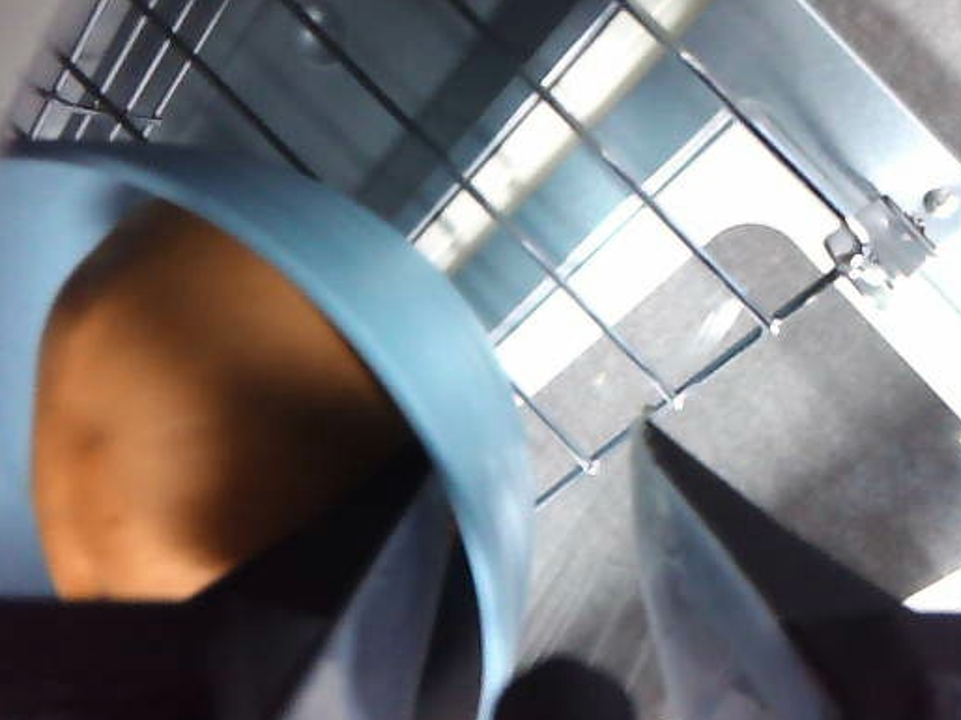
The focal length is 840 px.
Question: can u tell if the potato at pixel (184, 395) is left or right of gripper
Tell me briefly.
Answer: Horizontally, the potato at pixel (184, 395) is offset from the gripper to the left.

